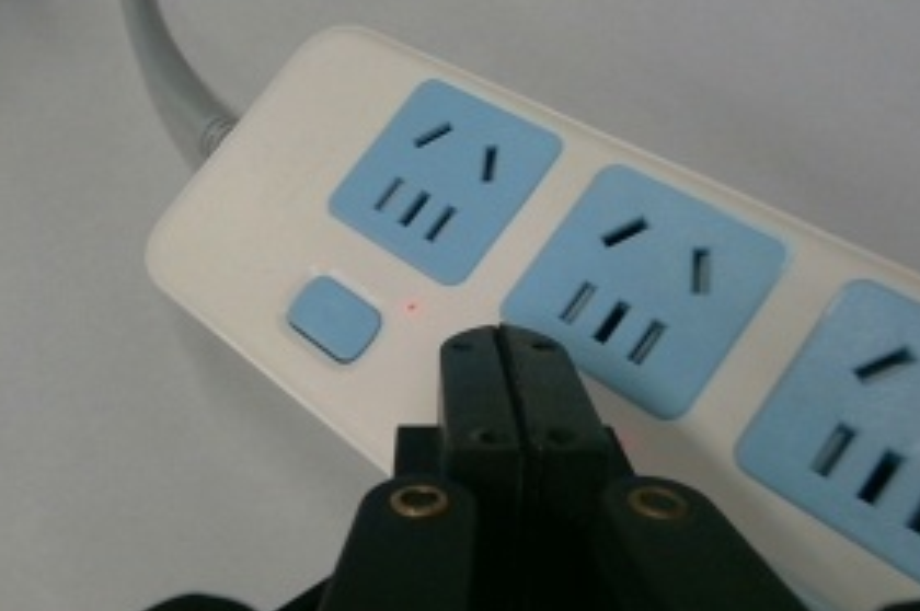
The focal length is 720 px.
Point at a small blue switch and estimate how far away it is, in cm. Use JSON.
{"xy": [333, 320], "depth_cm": 12.9}
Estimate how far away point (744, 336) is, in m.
0.106
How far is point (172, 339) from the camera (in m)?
0.175
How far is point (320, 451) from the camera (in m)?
0.153
